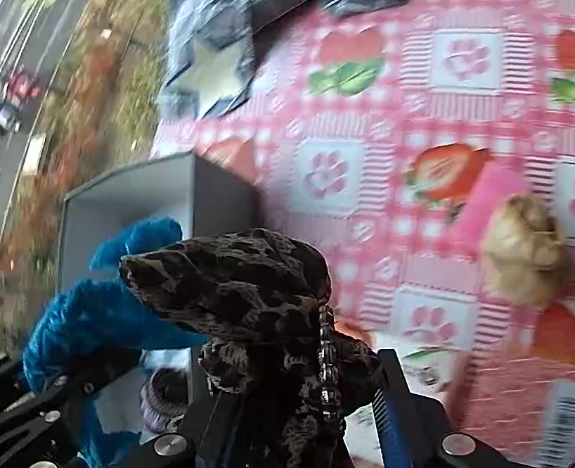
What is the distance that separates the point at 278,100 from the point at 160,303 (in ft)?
1.292

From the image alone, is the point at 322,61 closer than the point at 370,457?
No

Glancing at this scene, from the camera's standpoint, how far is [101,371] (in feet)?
0.603

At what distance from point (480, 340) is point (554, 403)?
158 millimetres

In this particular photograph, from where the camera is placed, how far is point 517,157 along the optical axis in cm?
31.9

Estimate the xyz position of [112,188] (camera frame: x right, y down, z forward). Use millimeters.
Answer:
(-191, -50, 444)

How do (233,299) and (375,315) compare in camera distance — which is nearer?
(233,299)

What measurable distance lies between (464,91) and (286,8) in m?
0.231

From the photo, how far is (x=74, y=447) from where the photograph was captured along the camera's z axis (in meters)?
0.145

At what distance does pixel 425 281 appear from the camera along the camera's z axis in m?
0.338

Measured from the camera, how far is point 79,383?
0.562 ft

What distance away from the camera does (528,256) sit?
247 millimetres

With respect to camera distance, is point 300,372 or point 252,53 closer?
point 300,372

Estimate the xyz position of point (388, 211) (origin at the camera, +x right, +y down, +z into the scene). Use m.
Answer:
(0.087, -0.020, 0.367)

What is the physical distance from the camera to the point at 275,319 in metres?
0.093

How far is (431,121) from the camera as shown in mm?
363

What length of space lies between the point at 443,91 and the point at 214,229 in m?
0.240

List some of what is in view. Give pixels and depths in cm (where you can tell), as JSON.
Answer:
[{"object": "beige sock ball", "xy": [526, 256], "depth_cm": 24.8}, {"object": "leopard-print cloth", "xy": [276, 333], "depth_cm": 9.3}, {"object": "pink cloth", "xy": [487, 200]}]
